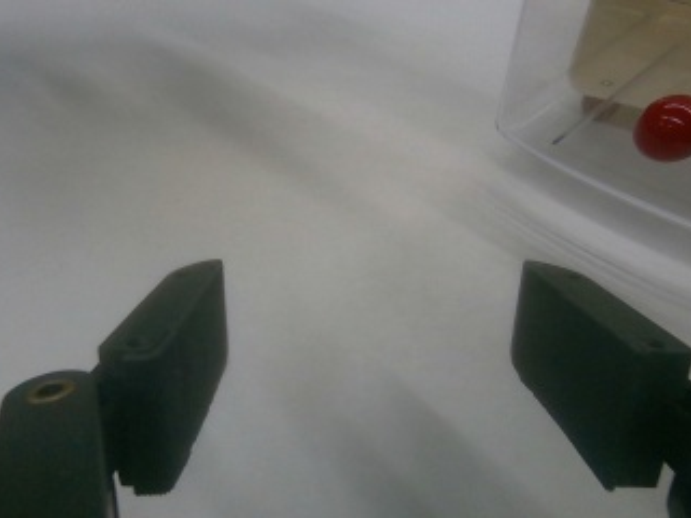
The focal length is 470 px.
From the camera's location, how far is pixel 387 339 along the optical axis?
15.5cm

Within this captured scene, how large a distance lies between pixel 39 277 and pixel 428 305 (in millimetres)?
146

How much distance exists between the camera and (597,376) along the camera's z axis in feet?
0.246

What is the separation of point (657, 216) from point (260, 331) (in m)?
0.163

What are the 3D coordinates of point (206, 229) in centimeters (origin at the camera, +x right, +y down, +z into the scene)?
(-5.7, -1.2, 19.0)

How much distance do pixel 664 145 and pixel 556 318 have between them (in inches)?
3.10

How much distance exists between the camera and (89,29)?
0.328 meters

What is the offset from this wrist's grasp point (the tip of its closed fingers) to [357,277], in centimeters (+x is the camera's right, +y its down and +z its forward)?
(-0.1, 0.0, 6.0)

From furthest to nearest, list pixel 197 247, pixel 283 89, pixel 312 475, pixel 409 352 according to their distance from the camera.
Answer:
pixel 283 89 > pixel 197 247 > pixel 409 352 > pixel 312 475

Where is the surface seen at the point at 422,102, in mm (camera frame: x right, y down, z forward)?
(41, -84, 252)

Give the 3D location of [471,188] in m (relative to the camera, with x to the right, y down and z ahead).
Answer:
(0.054, -0.030, 0.205)

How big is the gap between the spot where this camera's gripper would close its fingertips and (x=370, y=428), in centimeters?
4.8

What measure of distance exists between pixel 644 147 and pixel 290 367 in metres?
0.121

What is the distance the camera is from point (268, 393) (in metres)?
0.142

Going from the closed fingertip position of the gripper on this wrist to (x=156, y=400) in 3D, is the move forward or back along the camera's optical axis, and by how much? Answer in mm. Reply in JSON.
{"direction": "back", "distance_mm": 47}

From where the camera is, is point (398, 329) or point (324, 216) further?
point (324, 216)

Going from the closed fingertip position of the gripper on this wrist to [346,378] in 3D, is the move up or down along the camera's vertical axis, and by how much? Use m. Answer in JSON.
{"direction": "down", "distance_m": 0.031}

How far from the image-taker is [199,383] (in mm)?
80

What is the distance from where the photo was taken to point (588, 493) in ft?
0.403

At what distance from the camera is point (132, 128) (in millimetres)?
241

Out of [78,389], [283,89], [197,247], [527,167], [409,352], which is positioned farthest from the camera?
[283,89]

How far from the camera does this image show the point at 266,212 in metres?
0.196

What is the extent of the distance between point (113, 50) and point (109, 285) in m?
0.210

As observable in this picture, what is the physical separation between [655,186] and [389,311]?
134 mm

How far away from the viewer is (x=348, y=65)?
0.920 ft

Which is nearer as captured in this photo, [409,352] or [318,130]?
[409,352]

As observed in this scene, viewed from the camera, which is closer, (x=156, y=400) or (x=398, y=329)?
(x=156, y=400)
